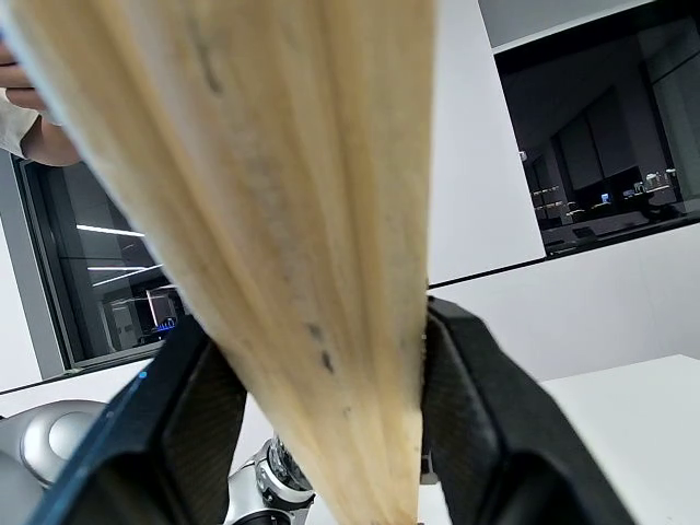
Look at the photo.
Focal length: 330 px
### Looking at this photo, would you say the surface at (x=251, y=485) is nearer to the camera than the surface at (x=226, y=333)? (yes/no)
No

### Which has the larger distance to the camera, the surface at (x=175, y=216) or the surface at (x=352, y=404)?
The surface at (x=352, y=404)

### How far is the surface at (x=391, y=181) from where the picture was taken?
54 mm

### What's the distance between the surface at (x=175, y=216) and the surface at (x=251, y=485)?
386 mm

